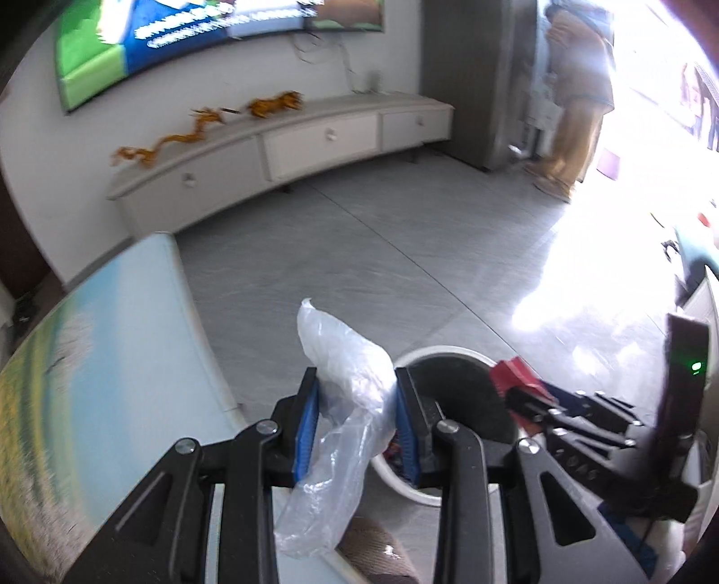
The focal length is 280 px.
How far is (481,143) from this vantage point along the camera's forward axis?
4.660 ft

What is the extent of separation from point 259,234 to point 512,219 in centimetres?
118.6

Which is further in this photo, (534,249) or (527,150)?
(527,150)

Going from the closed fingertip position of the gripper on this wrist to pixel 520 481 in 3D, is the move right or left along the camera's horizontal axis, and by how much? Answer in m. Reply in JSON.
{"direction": "right", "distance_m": 0.043}

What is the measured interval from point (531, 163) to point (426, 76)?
1127 mm

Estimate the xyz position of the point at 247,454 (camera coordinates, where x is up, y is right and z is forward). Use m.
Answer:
(-0.041, -0.029, 0.062)

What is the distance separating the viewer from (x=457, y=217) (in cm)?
114.9

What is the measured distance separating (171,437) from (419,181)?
1.493 m

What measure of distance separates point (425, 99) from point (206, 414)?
71.83 inches

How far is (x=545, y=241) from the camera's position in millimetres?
1087

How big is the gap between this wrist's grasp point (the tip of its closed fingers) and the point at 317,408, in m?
0.030

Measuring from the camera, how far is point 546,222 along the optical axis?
3.919 feet

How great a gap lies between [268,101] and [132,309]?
1.131 m

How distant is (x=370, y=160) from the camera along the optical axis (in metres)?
1.516

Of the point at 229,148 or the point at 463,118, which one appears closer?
the point at 229,148

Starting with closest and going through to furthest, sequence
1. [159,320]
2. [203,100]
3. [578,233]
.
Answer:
[159,320]
[203,100]
[578,233]

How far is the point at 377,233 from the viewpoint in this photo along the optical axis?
105.5 centimetres

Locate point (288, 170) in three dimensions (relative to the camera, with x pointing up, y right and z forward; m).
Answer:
(0.566, -0.289, 1.059)

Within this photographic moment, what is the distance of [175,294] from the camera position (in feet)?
0.787

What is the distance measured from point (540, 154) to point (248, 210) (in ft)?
8.015

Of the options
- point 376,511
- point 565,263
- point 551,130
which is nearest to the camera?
point 376,511

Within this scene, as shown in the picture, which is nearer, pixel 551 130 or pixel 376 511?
pixel 376 511

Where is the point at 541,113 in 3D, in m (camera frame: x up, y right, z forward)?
(1.564, 1.533, 1.482)

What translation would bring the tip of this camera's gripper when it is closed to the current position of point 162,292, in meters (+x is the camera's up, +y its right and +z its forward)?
(0.046, -0.206, 0.111)

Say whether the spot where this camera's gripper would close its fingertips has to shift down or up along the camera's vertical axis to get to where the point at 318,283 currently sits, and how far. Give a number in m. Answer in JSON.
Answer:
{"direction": "up", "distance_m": 0.095}

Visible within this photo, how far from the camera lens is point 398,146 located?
1.332 m

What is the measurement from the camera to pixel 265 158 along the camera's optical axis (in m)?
0.958
